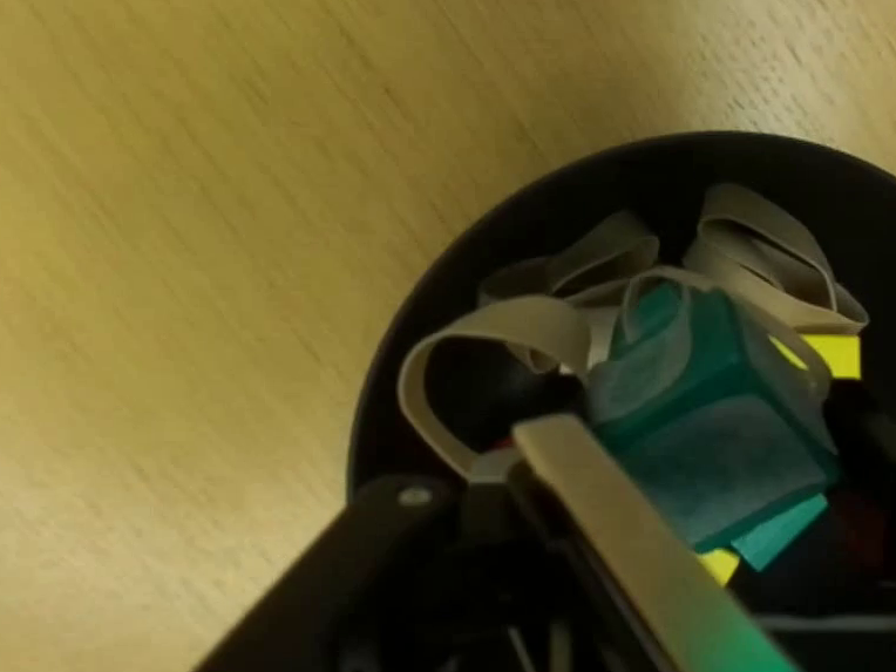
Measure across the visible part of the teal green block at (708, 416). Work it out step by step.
Physical size ≈ 3.9 cm
Endpoints: (638, 332), (786, 508)
Size in the image = sqrt((786 - 638)^2 + (508 - 332)^2) = 230 px
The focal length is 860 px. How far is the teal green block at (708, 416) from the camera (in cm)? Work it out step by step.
Distance from the camera = focal length * physical size / size in the image = 860 * 3.9 / 230 = 14.6 cm
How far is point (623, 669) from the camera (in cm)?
8.6
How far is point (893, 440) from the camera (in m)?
0.14
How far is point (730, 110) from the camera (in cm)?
26.0
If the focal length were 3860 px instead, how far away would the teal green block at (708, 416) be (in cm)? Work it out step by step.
Distance from the camera = focal length * physical size / size in the image = 3860 * 3.9 / 230 = 65.5 cm
